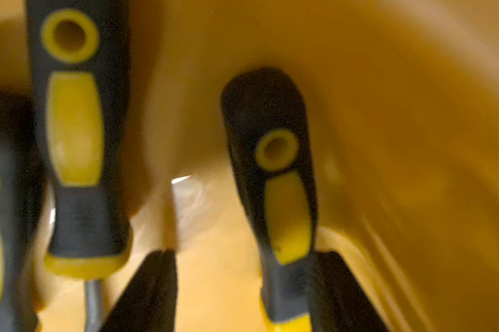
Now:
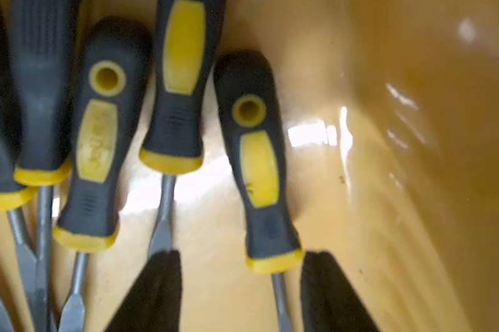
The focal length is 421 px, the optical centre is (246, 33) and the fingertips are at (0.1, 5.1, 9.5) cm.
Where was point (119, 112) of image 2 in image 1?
out of view
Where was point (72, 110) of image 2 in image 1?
out of view
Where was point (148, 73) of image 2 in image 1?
[39, 161]
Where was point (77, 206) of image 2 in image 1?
out of view
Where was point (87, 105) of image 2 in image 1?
out of view
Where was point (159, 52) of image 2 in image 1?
[44, 137]
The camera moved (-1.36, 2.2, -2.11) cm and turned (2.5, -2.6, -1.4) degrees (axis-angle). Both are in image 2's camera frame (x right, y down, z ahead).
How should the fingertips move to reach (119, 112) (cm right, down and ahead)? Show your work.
In image 1: out of view, so can't triangulate
Depth by eye ≈ 10.2 cm
Right of the camera = (x - centre x) * depth / focal length = (119 - 246) * 10.2 / 421 = -3.1 cm
Down from the camera = (y - centre y) * depth / focal length = (112 - 33) * 10.2 / 421 = 1.9 cm
Offset = (right, down, depth) - fingertips = (-3.1, 1.9, 10.2) - (0.1, 5.1, 9.5) = (-3.2, -3.2, 0.7) cm
Is that point where the fingertips would close? no
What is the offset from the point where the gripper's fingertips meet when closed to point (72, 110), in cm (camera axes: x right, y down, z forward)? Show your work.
In image 1: out of view, so can't triangulate
Depth by eye ≈ 10.3 cm
Right of the camera = (x - centre x) * depth / focal length = (72 - 246) * 10.3 / 421 = -4.3 cm
Down from the camera = (y - centre y) * depth / focal length = (110 - 33) * 10.3 / 421 = 1.9 cm
Offset = (right, down, depth) - fingertips = (-4.3, 1.9, 10.3) - (0.1, 5.1, 9.5) = (-4.4, -3.2, 0.8) cm
Is that point where the fingertips would close? no
